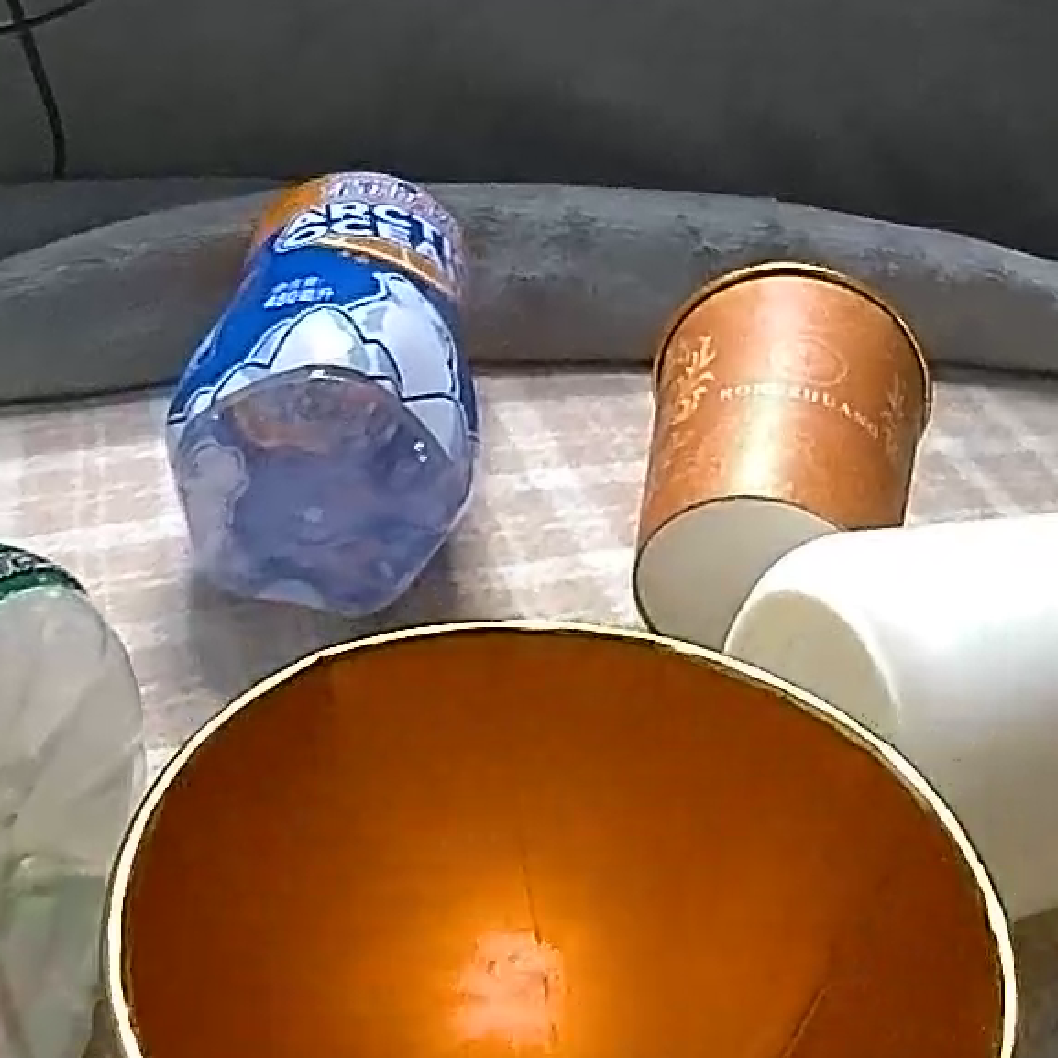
Question: Consider two claims. First: the blue Arctic Ocean bottle near x=338, y=413 is farther from the lens than the orange paper cup. Second: the orange paper cup is farther from the lens than the blue Arctic Ocean bottle near x=338, y=413. Which one is correct, the first claim or the second claim?
Answer: the first claim

Question: If the blue Arctic Ocean bottle near x=338, y=413 is pushed straight away from the orange paper cup, which way does the blue Arctic Ocean bottle near x=338, y=413 slide in the image, left or right?
Answer: left

Question: If a laser dot intended for the orange paper cup fell on the blue Arctic Ocean bottle near x=338, y=413, would the dot be off to the left or right of where it should be?
Answer: left

Question: With only the camera's flash as light, would the blue Arctic Ocean bottle near x=338, y=413 receive more flash light than the orange paper cup?
Answer: no

Question: If the photo were read like a map with north at the top, which of the orange paper cup or the blue Arctic Ocean bottle near x=338, y=413 would be further south?
Answer: the orange paper cup

Question: Zoomed in at the bottom of this image and scrolling up, which of the blue Arctic Ocean bottle near x=338, y=413 or the orange paper cup comes into view first?
Answer: the orange paper cup

